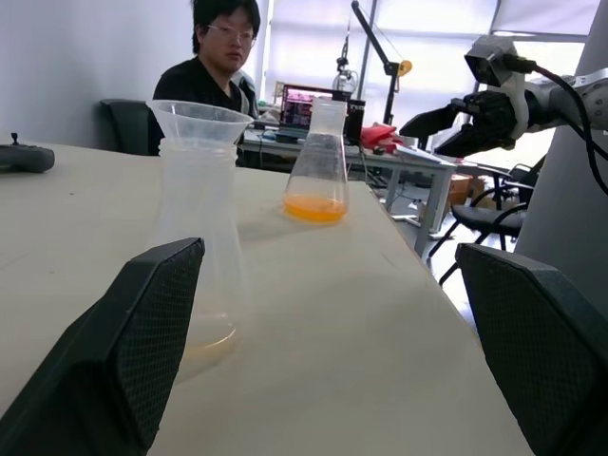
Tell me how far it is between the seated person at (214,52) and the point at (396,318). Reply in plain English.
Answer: Measured in 3D, the distance from the seated person at (214,52) to the point at (396,318) is 0.945m.
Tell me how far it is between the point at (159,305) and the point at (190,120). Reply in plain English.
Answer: Measured in 3D, the distance from the point at (159,305) to the point at (190,120) is 0.128m.
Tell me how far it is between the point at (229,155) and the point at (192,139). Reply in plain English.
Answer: Measured in 3D, the distance from the point at (229,155) to the point at (192,139) is 0.021m.
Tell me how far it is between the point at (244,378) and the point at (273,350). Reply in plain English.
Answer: Measured in 3D, the distance from the point at (244,378) to the point at (273,350) is 0.034m.
